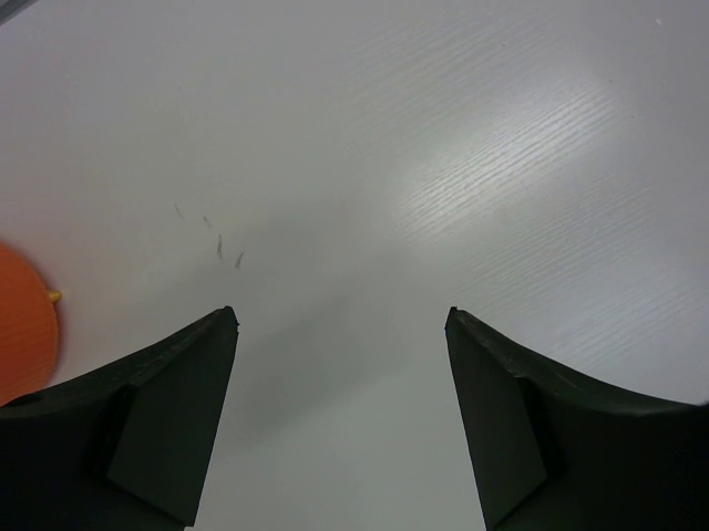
What's the distance to the point at x=129, y=254 from the camera position? (Unit: inches) Number only. 12.6
What's the distance to the point at x=493, y=216 from the camera position? (Unit: inches) Number only. 12.1
What's the distance to the point at x=361, y=141 from the camera position? (Unit: inches) Number only. 12.0
What's the distance to the point at x=435, y=324 from the camera position? (Unit: inches) Number only. 12.5
What's the distance to the point at x=670, y=163 from the camera position? (Unit: inches) Number only. 11.9
